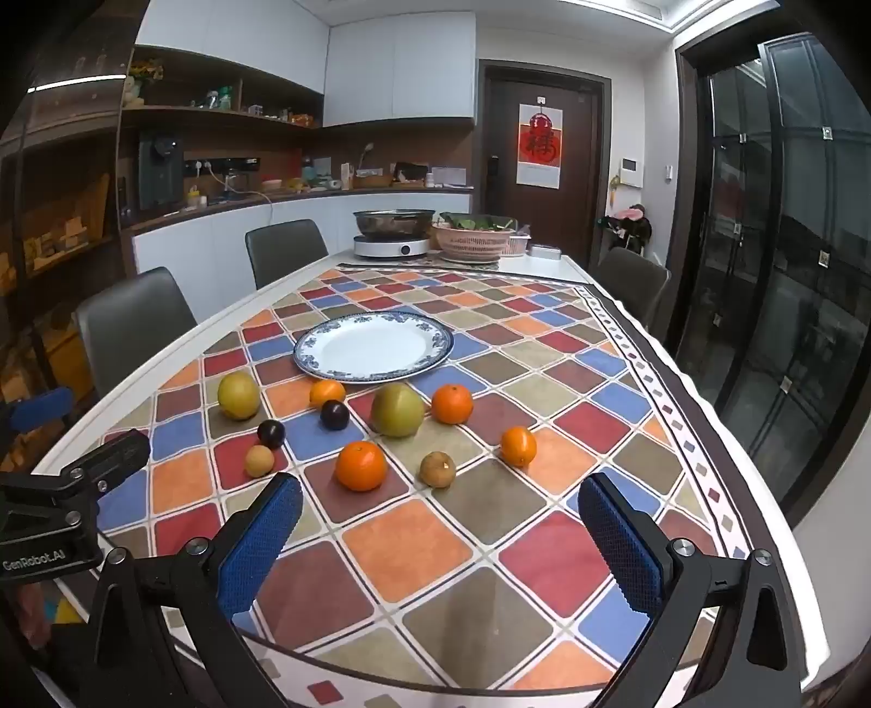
From where the camera stands, is the steel pot @ x=392, y=233 or the yellow pear @ x=238, y=396 closer?
It looks like the yellow pear is nearer.
10 cm of clearance, enough for the green pear @ x=397, y=409?
yes
How far into the scene is the green pear @ x=397, y=409, counting from the camera, in cm?
28.5 cm, roughly.
